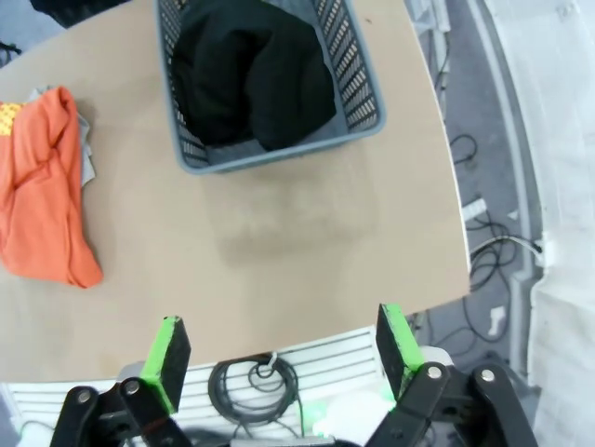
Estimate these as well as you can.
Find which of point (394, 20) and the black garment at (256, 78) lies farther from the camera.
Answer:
point (394, 20)
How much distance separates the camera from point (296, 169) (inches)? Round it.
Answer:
18
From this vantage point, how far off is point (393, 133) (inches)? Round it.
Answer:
18
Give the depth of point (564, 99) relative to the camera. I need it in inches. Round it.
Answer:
40
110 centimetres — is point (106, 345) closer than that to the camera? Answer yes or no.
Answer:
yes
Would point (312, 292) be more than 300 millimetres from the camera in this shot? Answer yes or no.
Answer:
yes
